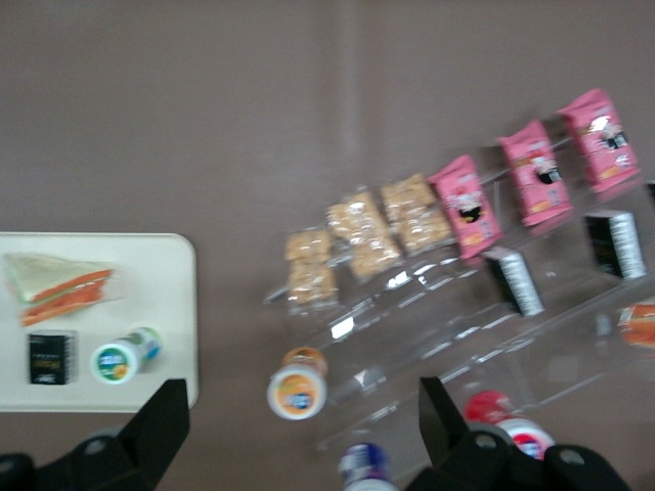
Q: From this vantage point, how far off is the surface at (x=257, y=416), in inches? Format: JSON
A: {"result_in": 23.3}
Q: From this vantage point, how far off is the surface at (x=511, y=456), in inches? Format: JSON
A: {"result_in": 3.7}
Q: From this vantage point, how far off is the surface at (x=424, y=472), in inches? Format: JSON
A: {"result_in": 3.1}
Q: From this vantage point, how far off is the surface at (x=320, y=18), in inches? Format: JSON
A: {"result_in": 21.6}
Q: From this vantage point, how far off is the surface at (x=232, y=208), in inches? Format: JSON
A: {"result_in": 22.5}
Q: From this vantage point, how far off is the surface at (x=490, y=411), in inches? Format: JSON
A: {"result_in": 15.5}
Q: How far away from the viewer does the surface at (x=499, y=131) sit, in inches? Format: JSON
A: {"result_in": 21.9}
